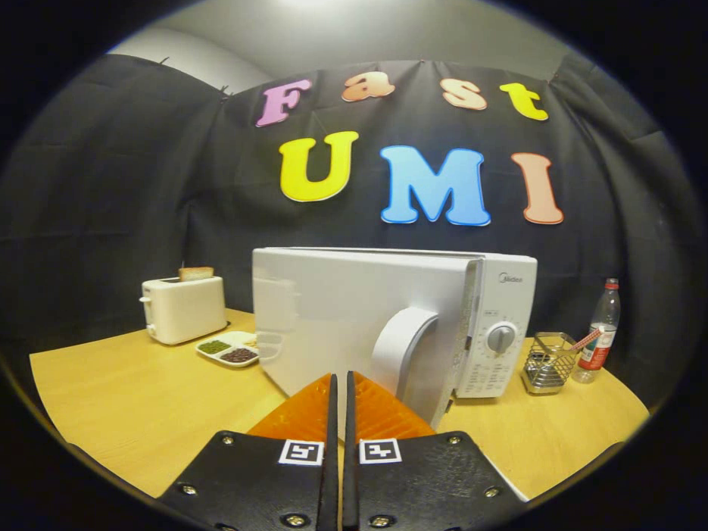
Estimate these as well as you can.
How far away from the viewer does the divided tray near (229, 348) sit? -> About 443 millimeters
how much further is the spot at pixel (328, 94) than the spot at pixel (541, 167) from the cam -> About 207 millimeters
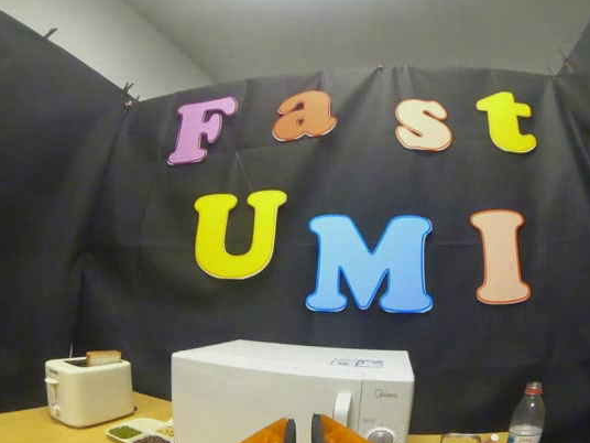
How far away from the viewer does the small divided dish near (142, 433) sit? -> About 579 millimeters
how much further is the toaster near (90, 388) than the microwave near (291, 395) from the cam -> About 150 millimeters
